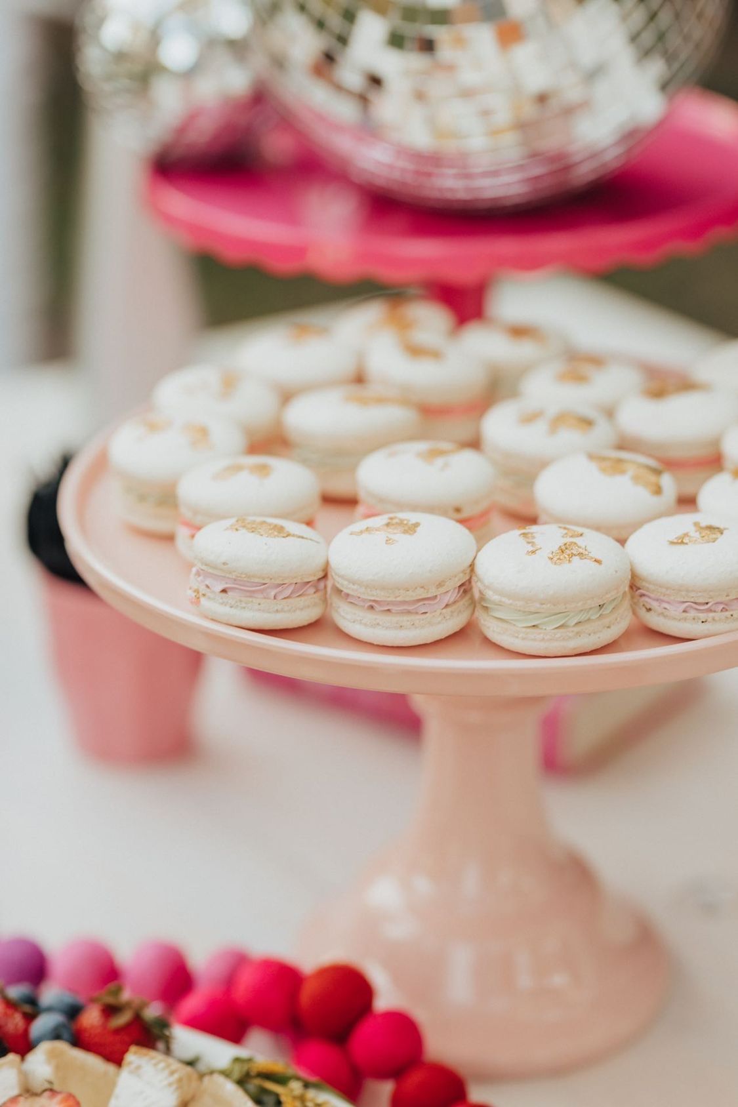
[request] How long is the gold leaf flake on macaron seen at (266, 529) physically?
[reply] roughly 2.6 centimeters
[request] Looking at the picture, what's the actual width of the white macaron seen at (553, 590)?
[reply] roughly 4.4 centimeters
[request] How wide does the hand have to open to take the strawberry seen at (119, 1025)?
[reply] roughly 2.9 centimeters
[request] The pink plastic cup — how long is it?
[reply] roughly 9.6 centimeters
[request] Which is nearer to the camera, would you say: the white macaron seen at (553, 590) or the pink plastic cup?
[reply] the white macaron
